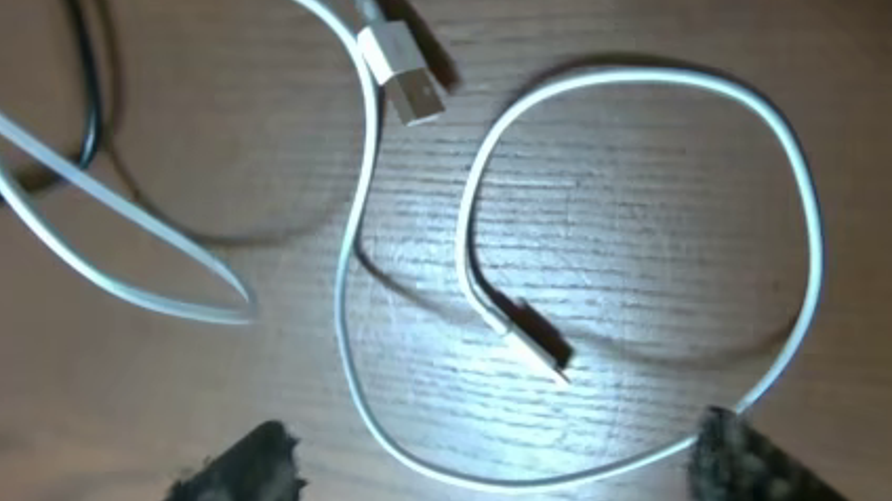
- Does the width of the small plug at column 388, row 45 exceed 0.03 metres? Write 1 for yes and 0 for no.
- 0
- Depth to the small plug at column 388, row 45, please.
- 0.171 metres
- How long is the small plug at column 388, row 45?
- 0.027 metres
